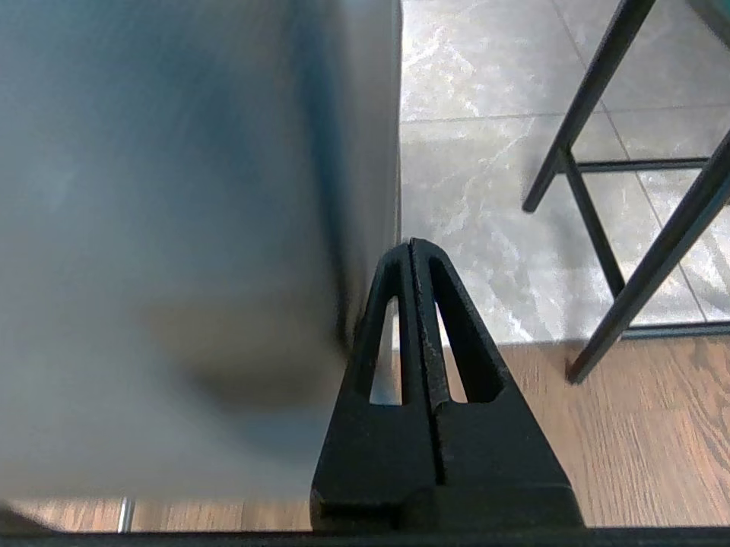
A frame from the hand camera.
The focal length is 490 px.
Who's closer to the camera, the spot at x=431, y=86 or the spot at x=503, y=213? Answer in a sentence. It's the spot at x=503, y=213.
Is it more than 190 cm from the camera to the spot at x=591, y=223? Nope.
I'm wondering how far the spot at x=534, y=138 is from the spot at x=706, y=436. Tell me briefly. Looks like 71.6 cm.
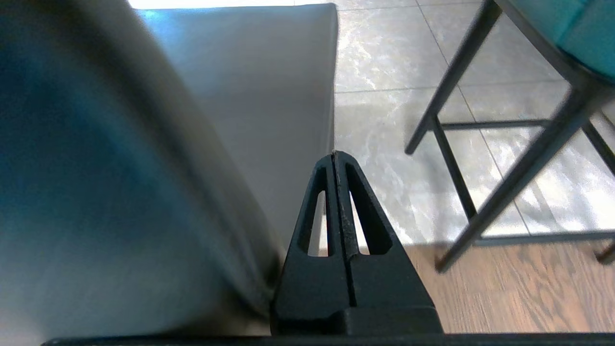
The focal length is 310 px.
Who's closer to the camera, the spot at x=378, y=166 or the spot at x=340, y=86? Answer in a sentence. It's the spot at x=378, y=166.
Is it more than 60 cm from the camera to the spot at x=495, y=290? Yep.
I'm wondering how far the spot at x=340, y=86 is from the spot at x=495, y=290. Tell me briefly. Looks like 83.5 cm.
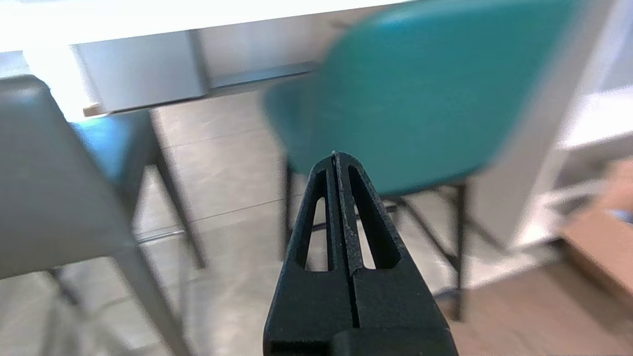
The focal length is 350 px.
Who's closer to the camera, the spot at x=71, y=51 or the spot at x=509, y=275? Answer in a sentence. It's the spot at x=509, y=275.
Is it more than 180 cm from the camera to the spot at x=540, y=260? Nope.
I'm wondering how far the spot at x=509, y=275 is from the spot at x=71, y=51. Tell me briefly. Looks like 226.8 cm.
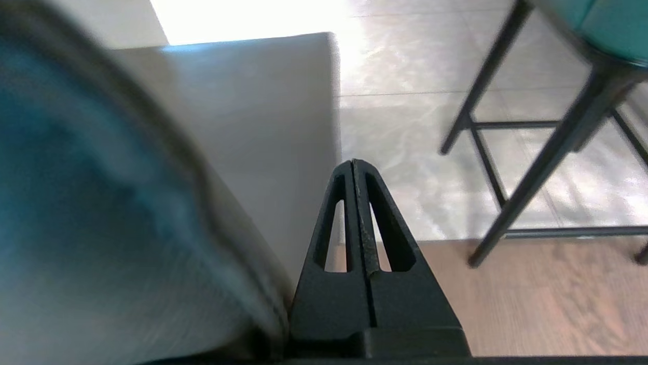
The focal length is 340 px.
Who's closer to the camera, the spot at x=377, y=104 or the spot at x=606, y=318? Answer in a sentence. It's the spot at x=606, y=318.
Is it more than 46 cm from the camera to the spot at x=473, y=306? Yep.
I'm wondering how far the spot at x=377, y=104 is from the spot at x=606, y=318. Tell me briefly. Looks like 88.6 cm.
